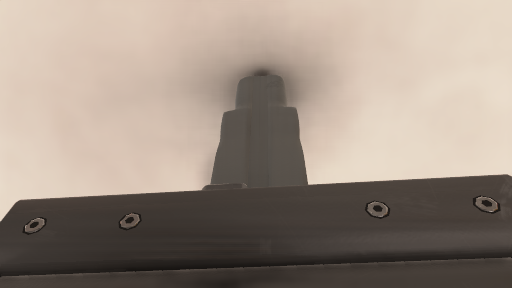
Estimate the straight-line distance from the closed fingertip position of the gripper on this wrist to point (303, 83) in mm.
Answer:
20

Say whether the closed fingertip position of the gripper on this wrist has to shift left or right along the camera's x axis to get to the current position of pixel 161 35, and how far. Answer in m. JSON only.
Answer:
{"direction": "left", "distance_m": 0.045}

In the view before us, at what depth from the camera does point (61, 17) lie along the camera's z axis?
0.155 meters

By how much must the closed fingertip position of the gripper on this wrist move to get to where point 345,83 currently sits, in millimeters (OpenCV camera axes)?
(38, -6, 1)

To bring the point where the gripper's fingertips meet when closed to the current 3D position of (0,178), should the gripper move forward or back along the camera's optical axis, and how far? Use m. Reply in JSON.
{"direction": "forward", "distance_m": 0.029}

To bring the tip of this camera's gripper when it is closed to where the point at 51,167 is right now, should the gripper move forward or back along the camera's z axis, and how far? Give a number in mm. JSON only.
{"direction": "forward", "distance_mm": 25}

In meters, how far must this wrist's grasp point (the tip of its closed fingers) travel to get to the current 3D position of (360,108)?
0.047

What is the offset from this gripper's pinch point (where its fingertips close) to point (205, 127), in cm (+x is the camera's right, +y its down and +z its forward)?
(-2.8, 1.4, 1.3)

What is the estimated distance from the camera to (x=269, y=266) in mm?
65

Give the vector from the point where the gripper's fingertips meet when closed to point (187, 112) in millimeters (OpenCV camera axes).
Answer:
(-36, 7, 10)

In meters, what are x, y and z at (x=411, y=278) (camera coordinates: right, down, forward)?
(0.025, 0.022, 0.057)

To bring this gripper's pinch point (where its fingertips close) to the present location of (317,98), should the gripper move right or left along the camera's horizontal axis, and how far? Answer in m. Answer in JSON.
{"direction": "right", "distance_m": 0.026}

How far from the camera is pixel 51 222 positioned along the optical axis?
0.249 feet

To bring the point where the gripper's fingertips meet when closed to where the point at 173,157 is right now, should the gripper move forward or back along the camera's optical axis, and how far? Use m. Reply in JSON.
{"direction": "forward", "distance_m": 0.020}

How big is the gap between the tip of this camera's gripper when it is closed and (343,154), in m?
0.052

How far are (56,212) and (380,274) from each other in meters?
0.067

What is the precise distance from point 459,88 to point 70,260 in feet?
0.547

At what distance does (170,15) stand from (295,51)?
0.185 ft

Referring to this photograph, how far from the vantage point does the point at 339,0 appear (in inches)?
5.86

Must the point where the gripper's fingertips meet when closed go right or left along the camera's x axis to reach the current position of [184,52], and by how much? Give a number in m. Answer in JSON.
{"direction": "left", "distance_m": 0.035}
